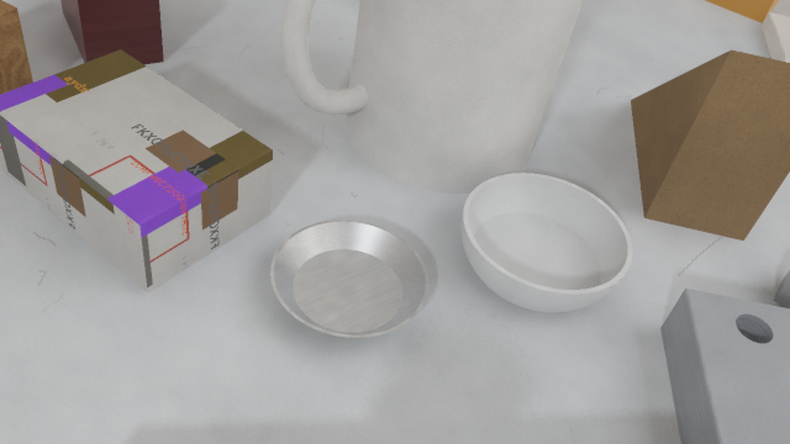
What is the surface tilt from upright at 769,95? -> Around 0 deg.
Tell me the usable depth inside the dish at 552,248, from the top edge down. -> Around 0.016 m.
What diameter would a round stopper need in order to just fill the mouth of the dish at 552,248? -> Around 0.062 m.
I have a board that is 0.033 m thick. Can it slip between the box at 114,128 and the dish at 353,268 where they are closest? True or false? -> False.
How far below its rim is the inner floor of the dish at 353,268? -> Around 0.008 m.
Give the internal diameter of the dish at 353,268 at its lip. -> Around 0.053 m.
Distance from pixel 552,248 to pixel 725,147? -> Around 0.079 m.
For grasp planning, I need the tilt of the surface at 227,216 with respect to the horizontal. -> Around 90 deg.
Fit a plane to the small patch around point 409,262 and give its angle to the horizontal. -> Around 48 deg.
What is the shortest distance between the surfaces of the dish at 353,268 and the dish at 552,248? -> Around 0.018 m.
